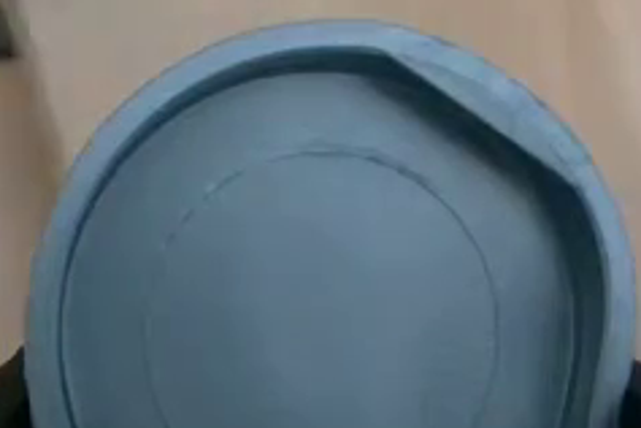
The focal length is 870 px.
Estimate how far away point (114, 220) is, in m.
0.10
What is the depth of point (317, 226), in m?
0.10
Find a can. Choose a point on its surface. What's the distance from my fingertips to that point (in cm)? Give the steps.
Where the fingertips would meet: at (326, 372), depth ≈ 10.9 cm
Can: at (325, 342), depth ≈ 9.8 cm
Forward = object depth - fingertip depth = 9.8 - 10.9 = -1.1 cm
Right of the fingertips ≈ -0.1 cm
Down from the fingertips ≈ -0.5 cm
Distance = √(forward² + right² + down²) = √((-1.1)² + (-0.1)² + (-0.5)²) = 1.2 cm
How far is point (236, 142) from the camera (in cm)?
9.7
